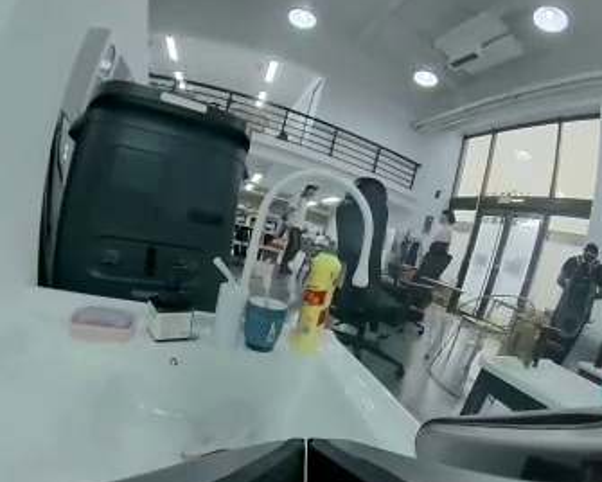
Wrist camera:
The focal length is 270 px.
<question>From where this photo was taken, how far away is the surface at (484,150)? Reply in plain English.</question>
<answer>The camera is 5.54 m from the surface at (484,150).</answer>
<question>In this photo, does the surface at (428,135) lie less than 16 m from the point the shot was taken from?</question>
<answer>Yes</answer>
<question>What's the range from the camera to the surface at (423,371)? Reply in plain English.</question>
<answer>It's about 1.80 m away.</answer>
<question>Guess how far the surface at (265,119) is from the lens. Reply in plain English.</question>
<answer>It's 5.81 m away.</answer>
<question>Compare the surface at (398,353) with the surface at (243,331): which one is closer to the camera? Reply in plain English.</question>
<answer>The surface at (243,331) is closest.</answer>
